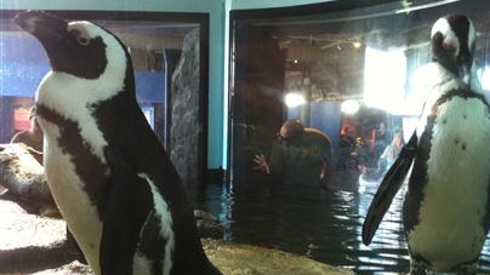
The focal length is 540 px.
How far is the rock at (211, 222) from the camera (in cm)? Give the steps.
Endpoints: (197, 228), (225, 228)
Physical span ≈ 16.3 cm
Span in pixels = 225 - 197 = 28 px
Depth = focal length × physical span / span in pixels = 540 × 16.3 / 28 = 314.4 cm
